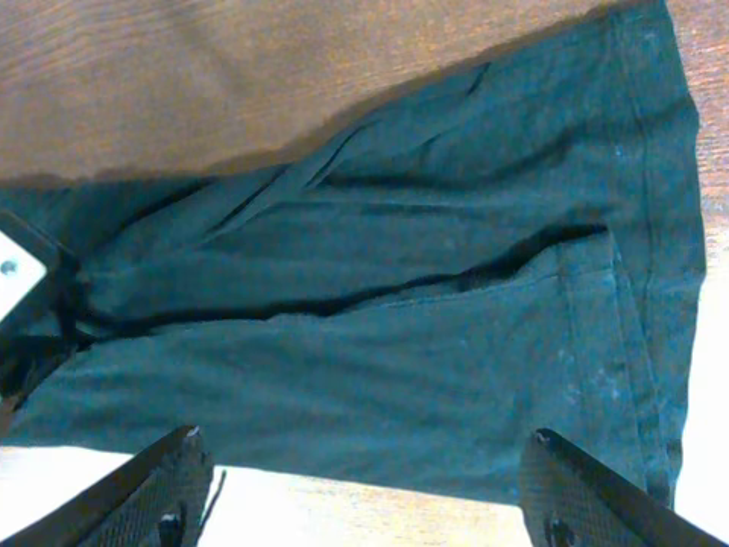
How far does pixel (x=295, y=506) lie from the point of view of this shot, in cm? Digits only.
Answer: 31.8
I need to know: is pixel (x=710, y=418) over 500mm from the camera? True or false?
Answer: false
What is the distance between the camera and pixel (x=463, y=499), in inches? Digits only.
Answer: 11.1
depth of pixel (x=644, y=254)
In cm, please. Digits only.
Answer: 24.3
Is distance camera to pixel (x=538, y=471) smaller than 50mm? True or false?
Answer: false
